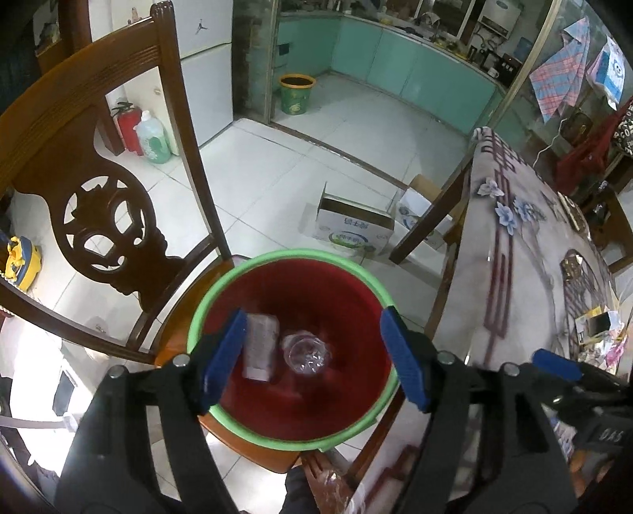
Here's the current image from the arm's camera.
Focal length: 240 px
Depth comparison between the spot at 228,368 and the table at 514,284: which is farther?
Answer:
the table at 514,284
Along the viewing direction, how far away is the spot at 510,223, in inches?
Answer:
12.0 in
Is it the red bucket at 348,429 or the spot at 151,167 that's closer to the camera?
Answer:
the red bucket at 348,429
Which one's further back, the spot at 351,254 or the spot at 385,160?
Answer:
the spot at 385,160
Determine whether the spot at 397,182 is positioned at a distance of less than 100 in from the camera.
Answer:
yes
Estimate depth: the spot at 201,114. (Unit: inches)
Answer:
45.7 in
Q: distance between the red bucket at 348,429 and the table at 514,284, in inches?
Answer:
10.9 in
